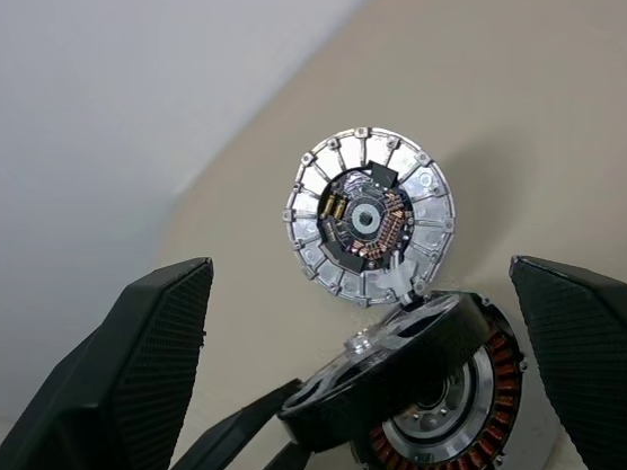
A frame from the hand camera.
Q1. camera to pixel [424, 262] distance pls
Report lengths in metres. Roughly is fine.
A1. 0.21 metres

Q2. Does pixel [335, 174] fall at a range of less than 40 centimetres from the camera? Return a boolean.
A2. True

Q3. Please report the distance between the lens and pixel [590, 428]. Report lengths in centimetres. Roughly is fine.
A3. 8 centimetres

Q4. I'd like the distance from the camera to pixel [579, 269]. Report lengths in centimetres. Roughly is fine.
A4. 8 centimetres

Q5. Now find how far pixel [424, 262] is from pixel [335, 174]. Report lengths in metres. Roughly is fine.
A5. 0.06 metres

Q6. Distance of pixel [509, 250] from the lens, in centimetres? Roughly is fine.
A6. 21 centimetres

